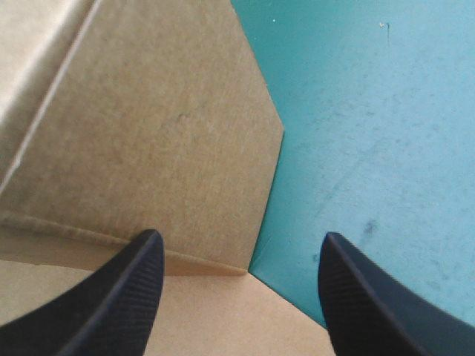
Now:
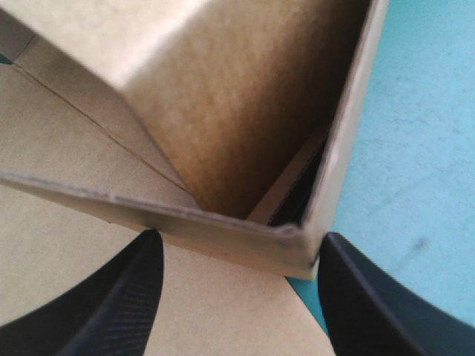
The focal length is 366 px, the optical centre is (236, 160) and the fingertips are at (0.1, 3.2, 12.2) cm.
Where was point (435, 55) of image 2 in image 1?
[331, 53]
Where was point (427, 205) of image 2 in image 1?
[365, 189]
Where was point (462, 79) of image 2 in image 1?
[360, 66]
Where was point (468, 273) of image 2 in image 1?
[420, 240]
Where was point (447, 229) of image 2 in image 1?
[389, 205]
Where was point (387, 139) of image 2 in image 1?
[311, 140]
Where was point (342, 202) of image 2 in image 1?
[289, 212]
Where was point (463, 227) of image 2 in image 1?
[402, 198]
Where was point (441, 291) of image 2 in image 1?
[402, 265]
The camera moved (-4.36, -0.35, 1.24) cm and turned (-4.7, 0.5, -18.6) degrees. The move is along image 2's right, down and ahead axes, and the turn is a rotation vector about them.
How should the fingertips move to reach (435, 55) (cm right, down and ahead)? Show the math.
In image 1: (331, 53)
Lens distortion: small
Without the rotation = (331, 53) rotated by (4.7, -0.5, 18.6) degrees = (365, 57)
Parallax in x = 365 - 435 = -70 px
Pixels from centre = 365 - 236 = 129 px
Depth = (focal length * move right - pixels from centre * move ahead) / parallax = (366 * (-4.36) - 129 * 1.24) / (-70) = (-1595.76 - 159.96) / (-70) = -1755.72 / (-70) = 25.1 cm
Right of the camera ≈ 13.5 cm
Down from the camera ≈ -7.1 cm
Offset = (right, down, depth) - fingertips = (13.5, -7.1, 25.1) - (0.1, 3.2, 12.2) = (13.4, -10.3, 12.9) cm
Between the fingers? no
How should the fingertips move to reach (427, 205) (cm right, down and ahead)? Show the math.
In image 1: (365, 189)
Lens distortion: small
Without the rotation = (365, 189) rotated by (4.7, -0.5, 18.6) degrees = (350, 198)
Parallax in x = 350 - 427 = -77 px
Pixels from centre = 350 - 236 = 114 px
Depth = (focal length * move right - pixels from centre * move ahead) / parallax = (366 * (-4.36) - 114 * 1.24) / (-77) = (-1595.76 - 141.36) / (-77) = -1737.12 / (-77) = 22.6 cm
Right of the camera = (x - centre x) * depth / focal length = (427 - 236) * 22.6 / 366 = 11.8 cm
Down from the camera = (y - centre y) * depth / focal length = (205 - 160) * 22.6 / 366 = 2.8 cm
Offset = (right, down, depth) - fingertips = (11.8, 2.8, 22.6) - (0.1, 3.2, 12.2) = (11.7, -0.4, 10.4) cm
Between the fingers? no
